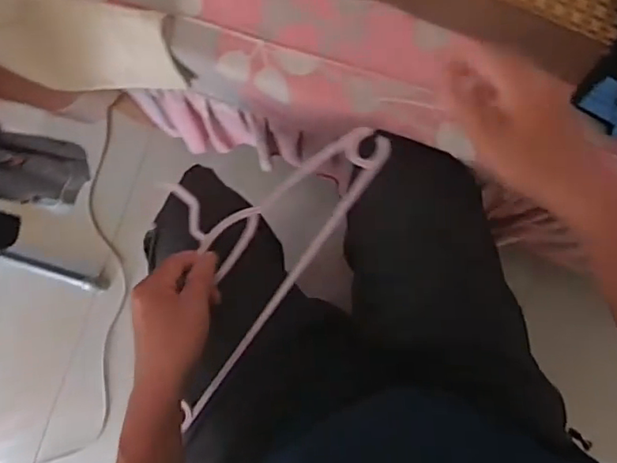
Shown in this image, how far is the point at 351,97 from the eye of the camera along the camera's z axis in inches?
21.42

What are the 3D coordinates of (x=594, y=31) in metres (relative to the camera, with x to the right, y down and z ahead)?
(0.267, -0.187, 0.521)

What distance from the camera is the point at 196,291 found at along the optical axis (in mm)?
541

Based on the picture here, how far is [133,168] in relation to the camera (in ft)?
3.569

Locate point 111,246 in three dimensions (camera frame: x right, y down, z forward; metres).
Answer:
(-0.389, 0.030, 1.101)

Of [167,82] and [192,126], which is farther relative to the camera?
[192,126]

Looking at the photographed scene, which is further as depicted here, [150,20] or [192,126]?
[192,126]

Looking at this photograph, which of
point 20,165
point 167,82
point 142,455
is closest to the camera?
point 142,455

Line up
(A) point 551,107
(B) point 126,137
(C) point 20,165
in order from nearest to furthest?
(A) point 551,107
(C) point 20,165
(B) point 126,137

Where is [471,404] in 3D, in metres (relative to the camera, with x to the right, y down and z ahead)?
(0.153, 0.163, 0.525)

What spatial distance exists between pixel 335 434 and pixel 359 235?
8.61 inches

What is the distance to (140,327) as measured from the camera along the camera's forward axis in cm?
51.9

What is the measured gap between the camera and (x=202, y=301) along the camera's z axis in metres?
0.539

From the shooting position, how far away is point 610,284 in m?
0.438

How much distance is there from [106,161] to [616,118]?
0.893 m

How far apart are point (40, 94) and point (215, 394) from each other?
0.473 metres

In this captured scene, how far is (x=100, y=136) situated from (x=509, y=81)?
86.7 cm

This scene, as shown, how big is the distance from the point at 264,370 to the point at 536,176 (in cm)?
31.2

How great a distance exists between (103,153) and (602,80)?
2.914 ft

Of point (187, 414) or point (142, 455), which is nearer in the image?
point (142, 455)

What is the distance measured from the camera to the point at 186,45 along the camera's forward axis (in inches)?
22.64

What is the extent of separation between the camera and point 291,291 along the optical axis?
0.569m

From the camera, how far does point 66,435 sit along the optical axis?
111.2cm
